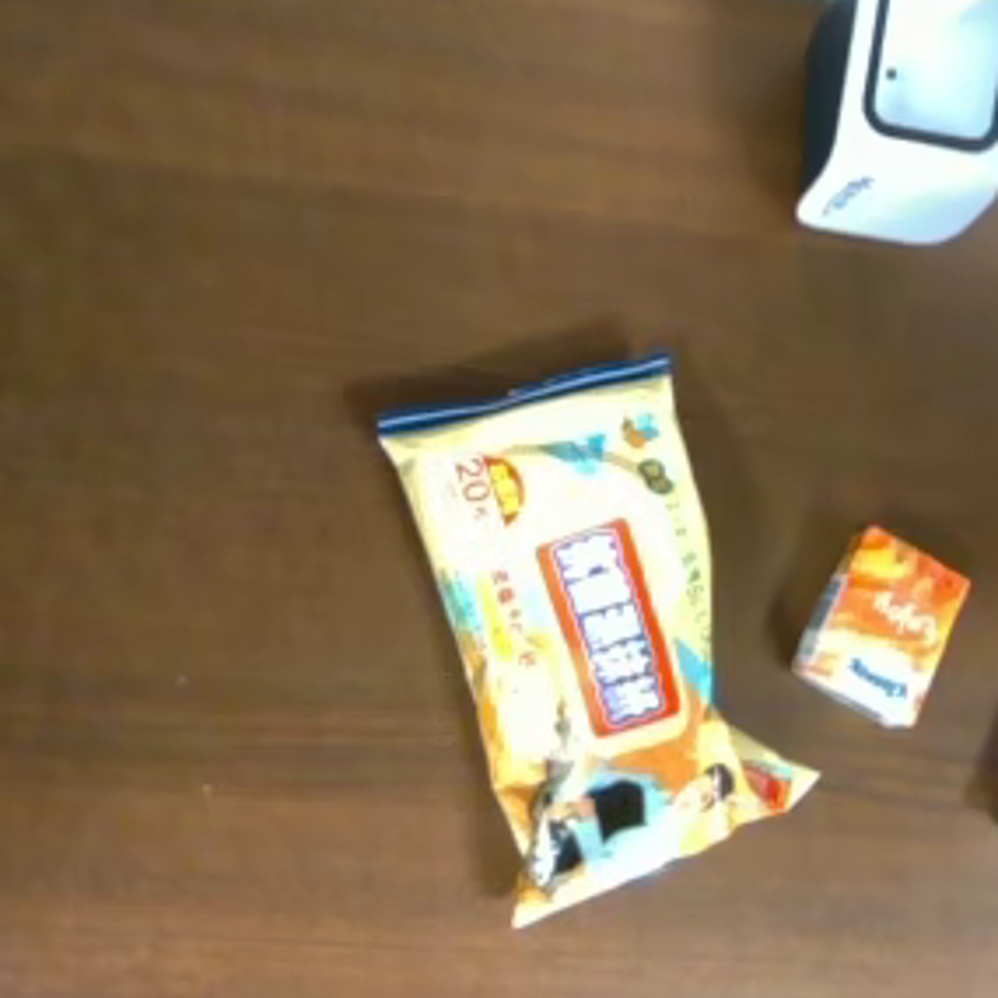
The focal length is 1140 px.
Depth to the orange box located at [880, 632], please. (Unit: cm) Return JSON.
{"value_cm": 51.6}
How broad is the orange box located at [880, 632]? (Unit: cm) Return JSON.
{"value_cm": 5.8}
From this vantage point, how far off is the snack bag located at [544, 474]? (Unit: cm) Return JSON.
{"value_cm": 49.8}
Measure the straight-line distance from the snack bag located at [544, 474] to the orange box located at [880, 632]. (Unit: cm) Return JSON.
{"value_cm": 17.2}
